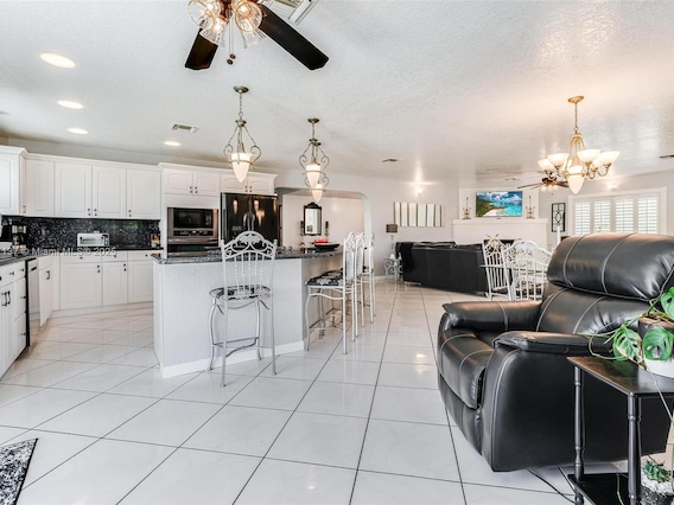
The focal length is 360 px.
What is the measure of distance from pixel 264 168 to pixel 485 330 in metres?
5.91

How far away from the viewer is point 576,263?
2.04m

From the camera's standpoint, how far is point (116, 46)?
2651mm

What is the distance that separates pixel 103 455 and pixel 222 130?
12.9 feet

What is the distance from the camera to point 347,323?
467cm

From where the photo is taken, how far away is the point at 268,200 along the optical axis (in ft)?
21.1

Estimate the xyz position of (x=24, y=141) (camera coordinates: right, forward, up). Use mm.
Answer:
(-4460, 5245, 1584)

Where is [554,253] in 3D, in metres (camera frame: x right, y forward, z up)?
(1.42, 2.32, 0.00)

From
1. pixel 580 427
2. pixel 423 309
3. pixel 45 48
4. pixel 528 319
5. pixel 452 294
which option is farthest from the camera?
pixel 452 294

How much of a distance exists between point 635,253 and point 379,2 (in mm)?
1944

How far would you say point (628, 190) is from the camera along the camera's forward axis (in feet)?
27.7

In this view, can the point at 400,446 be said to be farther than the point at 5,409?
No

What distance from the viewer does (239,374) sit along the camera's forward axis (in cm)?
294

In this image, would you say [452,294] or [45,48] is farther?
[452,294]

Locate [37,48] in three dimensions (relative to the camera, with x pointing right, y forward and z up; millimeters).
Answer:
(-2180, 2674, 1492)

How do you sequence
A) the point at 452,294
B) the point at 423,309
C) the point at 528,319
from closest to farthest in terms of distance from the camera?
1. the point at 528,319
2. the point at 423,309
3. the point at 452,294

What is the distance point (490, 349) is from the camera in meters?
1.84

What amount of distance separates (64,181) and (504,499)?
6.23 meters

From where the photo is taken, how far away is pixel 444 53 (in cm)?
272

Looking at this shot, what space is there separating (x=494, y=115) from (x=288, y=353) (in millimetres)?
3486

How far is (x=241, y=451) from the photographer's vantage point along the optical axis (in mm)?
1844

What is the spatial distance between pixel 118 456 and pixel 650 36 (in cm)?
420

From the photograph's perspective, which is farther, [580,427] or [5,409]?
[5,409]
